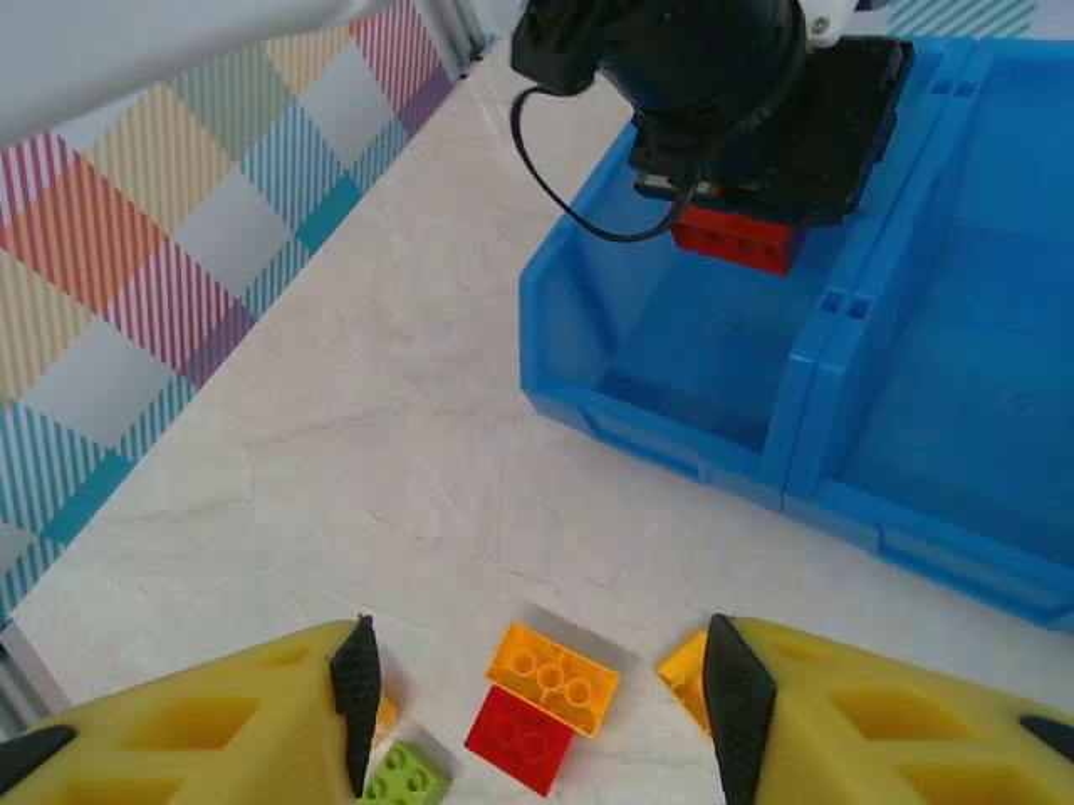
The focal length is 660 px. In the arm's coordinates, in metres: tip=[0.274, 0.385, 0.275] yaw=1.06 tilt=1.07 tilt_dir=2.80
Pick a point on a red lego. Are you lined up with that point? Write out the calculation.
Red lego: pixel (734, 238)
Where the gripper would land if lowered vertically: (711, 782)
Gap right in the image ≈ 0.054 m
Gap up in the image ≈ 0.224 m
Image right, in the arm's axes = (cos(yaw), sin(yaw)) = (cos(1.06), sin(1.06)) = (0.489, 0.872)
Image up, in the arm's axes = (-sin(yaw), cos(yaw)) = (-0.872, 0.489)
Move = gap right × image right + gap up × image up = 0.054 × (0.489, 0.872) + 0.224 × (-0.872, 0.489) = (-0.169, 0.157) m
New position = tip + move = (0.274, 0.385) + (-0.169, 0.157) = (0.105, 0.542) m
Length of the move = √((-0.169)² + 0.157²) = 0.231 m
Lined up (within 0.02 m)? 0.231 ≥ 0.02, so no
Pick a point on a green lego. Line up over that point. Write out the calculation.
Green lego: pixel (411, 777)
Where the gripper would land if lowered vertically: (711, 782)
Gap right in the image ≈ -0.142 m
Gap up in the image ≈ 0.004 m
Image right, in the arm's axes = (cos(yaw), sin(yaw)) = (cos(1.06), sin(1.06)) = (0.489, 0.872)
Image up, in the arm's axes = (-sin(yaw), cos(yaw)) = (-0.872, 0.489)
Move = gap right × image right + gap up × image up = -0.142 × (0.489, 0.872) + 0.004 × (-0.872, 0.489) = (-0.073, -0.122) m
New position = tip + move = (0.274, 0.385) + (-0.073, -0.122) = (0.201, 0.263) m
Length of the move = √((-0.073)² + (-0.122)²) = 0.142 m
Already lined up (within 0.02 m)? 0.142 ≥ 0.02, so no
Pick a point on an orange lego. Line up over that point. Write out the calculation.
Orange lego: pixel (552, 676)
Where the gripper would land if lowered vertically: (711, 782)
Gap right in the image ≈ -0.068 m
Gap up in the image ≈ 0.046 m
Image right, in the arm's axes = (cos(yaw), sin(yaw)) = (cos(1.06), sin(1.06)) = (0.489, 0.872)
Image up, in the arm's axes = (-sin(yaw), cos(yaw)) = (-0.872, 0.489)
Move = gap right × image right + gap up × image up = -0.068 × (0.489, 0.872) + 0.046 × (-0.872, 0.489) = (-0.073, -0.037) m
New position = tip + move = (0.274, 0.385) + (-0.073, -0.037) = (0.201, 0.348) m
Length of the move = √((-0.073)² + (-0.037)²) = 0.082 m
Already lined up (within 0.02 m)? 0.082 ≥ 0.02, so no
